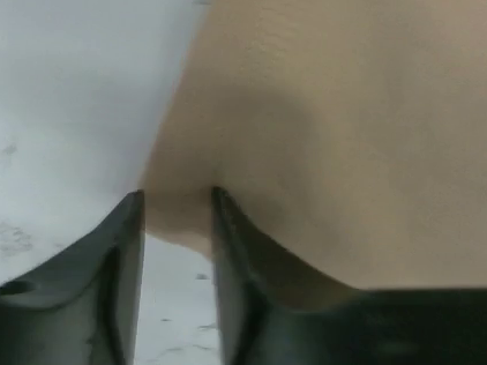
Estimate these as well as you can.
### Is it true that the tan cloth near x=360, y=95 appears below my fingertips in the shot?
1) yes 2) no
2

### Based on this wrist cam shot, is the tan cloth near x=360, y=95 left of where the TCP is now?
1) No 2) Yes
1

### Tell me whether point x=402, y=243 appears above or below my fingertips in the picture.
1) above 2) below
2

